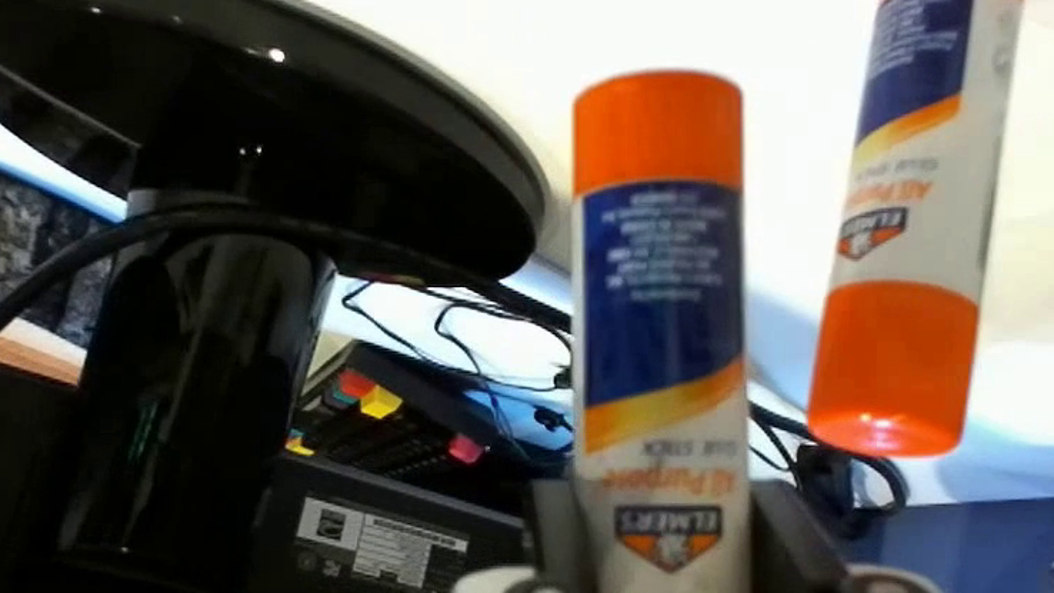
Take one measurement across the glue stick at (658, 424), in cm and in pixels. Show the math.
Actual span ≈ 2.4 cm
Opposite edges: (579, 426), (746, 423)
Apparent span = √((746 − 579)² + (426 − 423)²) = 167 px
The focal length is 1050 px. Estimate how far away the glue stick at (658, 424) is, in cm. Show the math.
Distance from the camera = focal length × actual span / apparent span = 1050 × 2.4 / 167 = 15.1 cm
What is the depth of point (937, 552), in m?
0.649
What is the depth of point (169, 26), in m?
0.290
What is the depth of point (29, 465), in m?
0.355
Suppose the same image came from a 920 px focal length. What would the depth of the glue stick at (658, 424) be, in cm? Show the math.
Distance from the camera = focal length × actual span / apparent span = 920 × 2.4 / 167 = 13.2 cm
